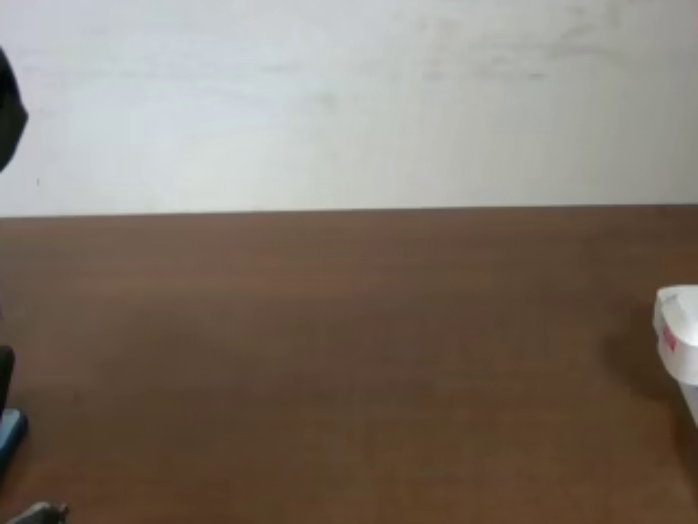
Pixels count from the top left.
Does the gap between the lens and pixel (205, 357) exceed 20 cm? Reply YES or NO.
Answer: YES.
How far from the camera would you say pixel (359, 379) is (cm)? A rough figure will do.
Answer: 41 cm or so.
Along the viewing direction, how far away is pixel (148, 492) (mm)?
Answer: About 345 mm.
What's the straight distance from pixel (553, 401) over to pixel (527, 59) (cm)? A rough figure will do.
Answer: The distance is about 30 cm.
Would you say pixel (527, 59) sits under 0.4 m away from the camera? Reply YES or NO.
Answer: NO.
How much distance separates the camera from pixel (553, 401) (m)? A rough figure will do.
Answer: That's 0.38 m.
